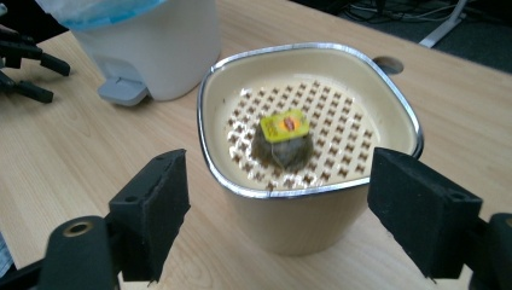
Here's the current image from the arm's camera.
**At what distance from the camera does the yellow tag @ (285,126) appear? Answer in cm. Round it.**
about 19 centimetres

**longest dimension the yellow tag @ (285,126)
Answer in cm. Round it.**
about 3 centimetres

